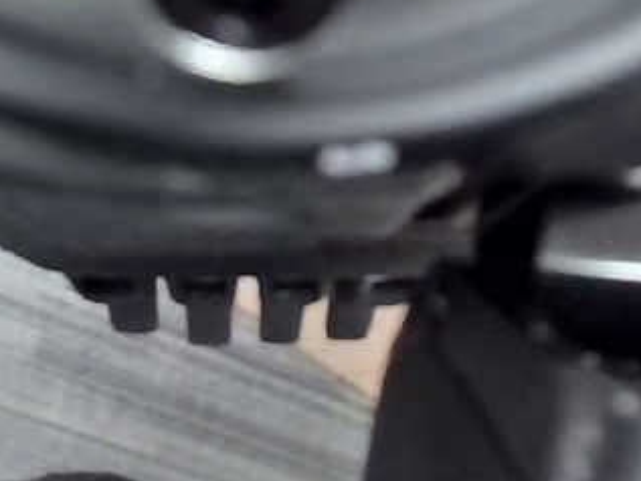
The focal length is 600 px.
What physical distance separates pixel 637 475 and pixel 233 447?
22.56 inches

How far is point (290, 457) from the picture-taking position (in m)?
0.592

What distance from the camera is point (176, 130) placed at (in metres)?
0.048

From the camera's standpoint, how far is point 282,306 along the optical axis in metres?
0.113

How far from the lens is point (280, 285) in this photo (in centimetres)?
9.5

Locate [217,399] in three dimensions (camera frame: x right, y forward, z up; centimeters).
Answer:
(-10.2, 57.7, -15.9)

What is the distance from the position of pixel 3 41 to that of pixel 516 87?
38 millimetres

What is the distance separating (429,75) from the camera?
49 millimetres

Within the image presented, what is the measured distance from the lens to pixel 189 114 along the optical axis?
0.048 meters

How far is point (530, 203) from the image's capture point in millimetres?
54

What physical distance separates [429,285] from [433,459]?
17mm

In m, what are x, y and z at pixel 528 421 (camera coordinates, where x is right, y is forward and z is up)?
(0.015, 0.045, -0.013)

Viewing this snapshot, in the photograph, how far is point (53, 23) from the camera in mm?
45

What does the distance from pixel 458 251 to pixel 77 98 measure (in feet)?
0.118

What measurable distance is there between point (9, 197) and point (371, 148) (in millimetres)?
32

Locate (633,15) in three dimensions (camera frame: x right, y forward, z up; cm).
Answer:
(2.3, 5.1, 1.6)

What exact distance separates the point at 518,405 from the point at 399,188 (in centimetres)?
2.0

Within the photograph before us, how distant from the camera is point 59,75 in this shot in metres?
0.045
